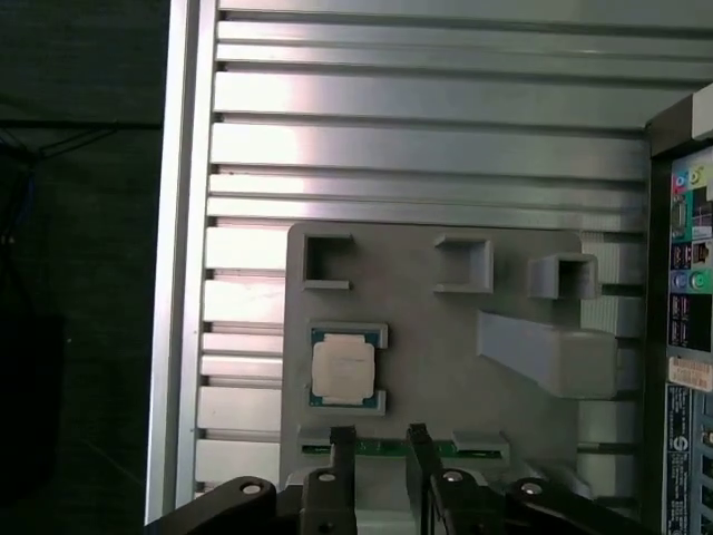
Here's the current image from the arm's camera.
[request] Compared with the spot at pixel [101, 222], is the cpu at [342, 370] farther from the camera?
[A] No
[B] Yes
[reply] [A]
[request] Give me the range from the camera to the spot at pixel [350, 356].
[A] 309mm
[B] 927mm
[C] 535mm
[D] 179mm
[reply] [A]
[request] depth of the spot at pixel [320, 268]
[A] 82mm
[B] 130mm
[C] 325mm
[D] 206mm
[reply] [C]
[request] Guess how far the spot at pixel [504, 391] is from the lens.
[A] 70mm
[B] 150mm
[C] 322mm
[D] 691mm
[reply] [C]
